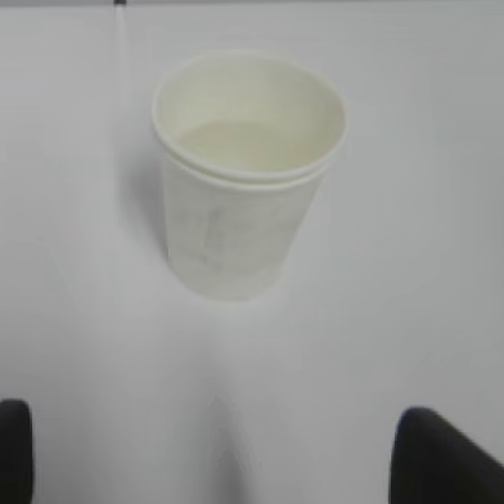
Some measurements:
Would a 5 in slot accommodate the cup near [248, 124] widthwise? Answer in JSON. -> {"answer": true}
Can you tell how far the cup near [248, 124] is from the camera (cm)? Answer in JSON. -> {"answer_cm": 26.3}
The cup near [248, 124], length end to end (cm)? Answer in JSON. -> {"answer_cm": 9.6}
